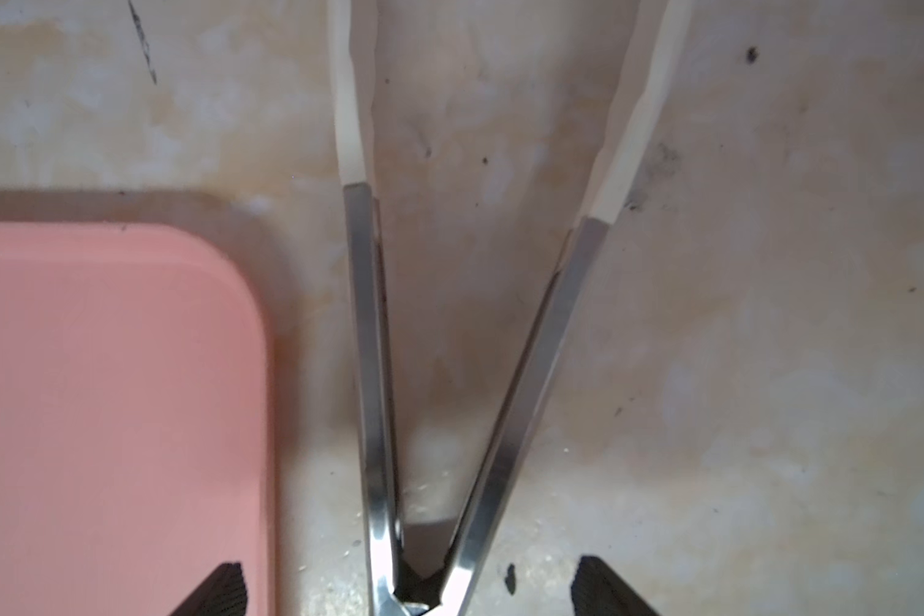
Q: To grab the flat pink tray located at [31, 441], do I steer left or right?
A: left
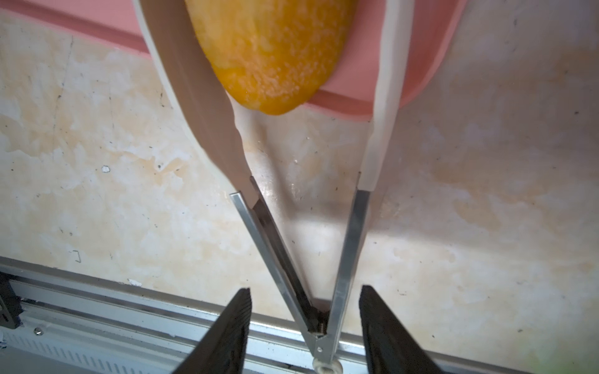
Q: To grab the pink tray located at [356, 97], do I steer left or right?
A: right
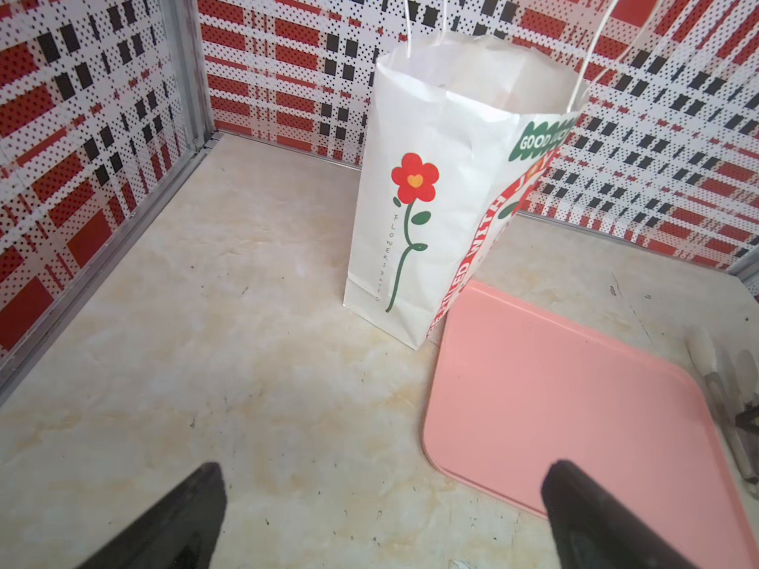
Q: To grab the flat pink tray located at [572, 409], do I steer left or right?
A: right
